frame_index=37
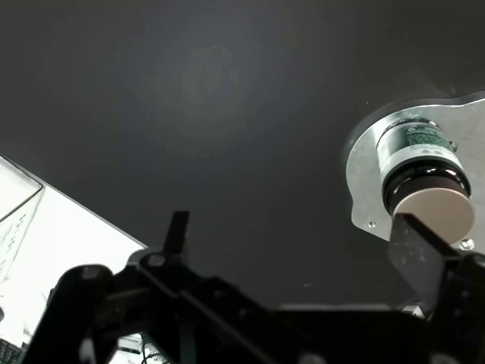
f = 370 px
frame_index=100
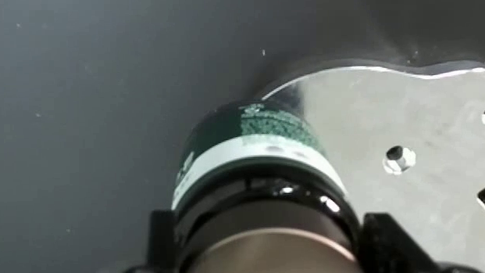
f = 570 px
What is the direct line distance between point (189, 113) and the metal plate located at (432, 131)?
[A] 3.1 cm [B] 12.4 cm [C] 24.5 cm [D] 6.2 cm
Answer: [B]
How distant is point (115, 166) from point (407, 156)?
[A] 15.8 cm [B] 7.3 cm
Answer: [A]
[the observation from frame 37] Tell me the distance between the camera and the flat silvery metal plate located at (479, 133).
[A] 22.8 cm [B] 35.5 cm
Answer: [B]
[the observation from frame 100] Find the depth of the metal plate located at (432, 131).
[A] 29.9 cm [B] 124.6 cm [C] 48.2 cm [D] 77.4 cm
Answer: [A]
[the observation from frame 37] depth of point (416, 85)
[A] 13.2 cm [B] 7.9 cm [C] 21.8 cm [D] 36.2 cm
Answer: [D]
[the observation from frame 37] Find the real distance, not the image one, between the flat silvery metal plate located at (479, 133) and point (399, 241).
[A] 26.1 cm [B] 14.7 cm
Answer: [A]
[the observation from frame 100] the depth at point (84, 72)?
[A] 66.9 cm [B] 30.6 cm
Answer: [B]
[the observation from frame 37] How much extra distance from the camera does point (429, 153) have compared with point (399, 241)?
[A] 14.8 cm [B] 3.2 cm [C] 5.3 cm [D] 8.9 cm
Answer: [A]
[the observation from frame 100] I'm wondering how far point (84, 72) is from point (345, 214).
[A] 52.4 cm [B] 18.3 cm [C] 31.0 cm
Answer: [B]
